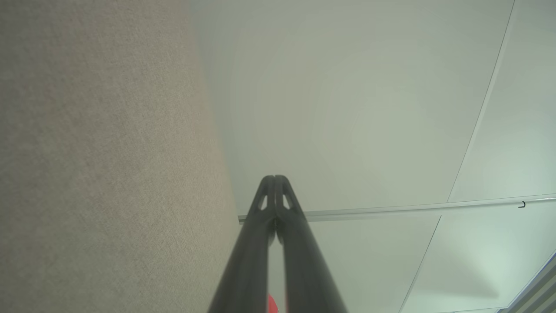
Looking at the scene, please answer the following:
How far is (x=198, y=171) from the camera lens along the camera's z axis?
0.322 metres

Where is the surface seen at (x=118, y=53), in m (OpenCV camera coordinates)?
(-0.138, -0.098, 0.178)

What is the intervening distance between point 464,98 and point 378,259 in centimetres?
86.8

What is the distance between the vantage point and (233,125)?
0.791 m

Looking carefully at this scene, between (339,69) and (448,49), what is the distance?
1.127ft

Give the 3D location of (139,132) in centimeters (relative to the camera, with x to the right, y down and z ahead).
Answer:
(-13.1, -3.2, 19.9)

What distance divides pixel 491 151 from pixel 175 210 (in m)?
1.083

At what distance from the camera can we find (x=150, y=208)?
0.208 m

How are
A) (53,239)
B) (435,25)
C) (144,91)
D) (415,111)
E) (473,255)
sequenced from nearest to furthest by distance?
(53,239)
(144,91)
(435,25)
(415,111)
(473,255)

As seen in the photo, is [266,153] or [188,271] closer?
[188,271]

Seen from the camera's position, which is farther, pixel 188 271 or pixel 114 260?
pixel 188 271

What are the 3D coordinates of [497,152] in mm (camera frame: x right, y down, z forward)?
(838, -54, 776)

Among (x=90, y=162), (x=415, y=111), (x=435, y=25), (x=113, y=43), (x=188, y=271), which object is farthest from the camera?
(x=415, y=111)

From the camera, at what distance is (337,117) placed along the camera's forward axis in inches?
30.63

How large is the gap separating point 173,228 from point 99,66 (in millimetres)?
171

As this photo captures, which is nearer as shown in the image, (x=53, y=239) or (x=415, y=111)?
(x=53, y=239)

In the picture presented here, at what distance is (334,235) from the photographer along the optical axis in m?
1.065

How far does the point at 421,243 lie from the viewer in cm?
104.3

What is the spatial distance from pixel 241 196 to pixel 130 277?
0.768 m

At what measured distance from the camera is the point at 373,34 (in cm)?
64.7

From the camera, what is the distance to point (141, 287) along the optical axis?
0.628ft

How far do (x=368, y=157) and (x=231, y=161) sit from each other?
552mm

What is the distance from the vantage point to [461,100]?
725 mm
